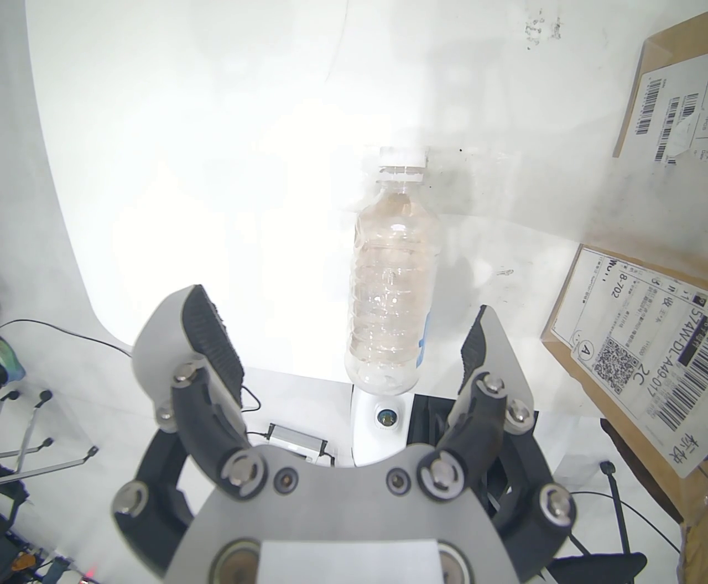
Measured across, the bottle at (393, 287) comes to 0.061 m.
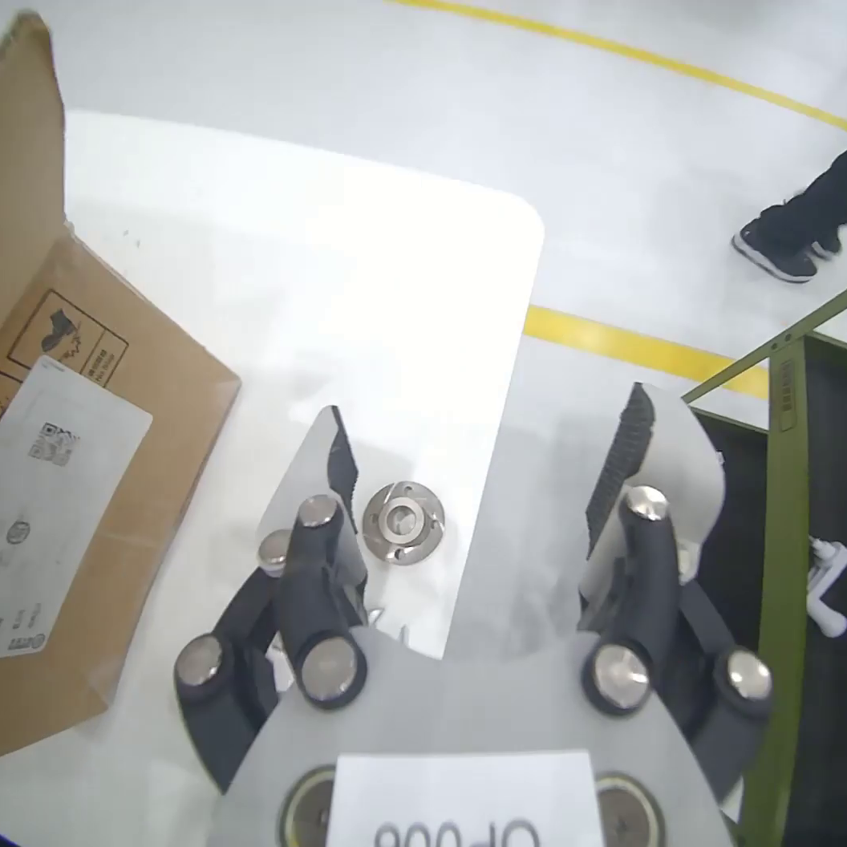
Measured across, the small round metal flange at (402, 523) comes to 0.056 m.
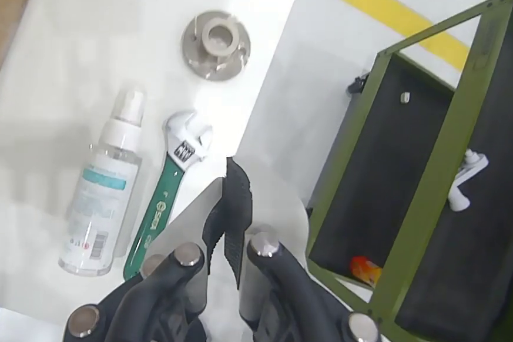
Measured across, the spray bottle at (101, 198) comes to 0.037 m.
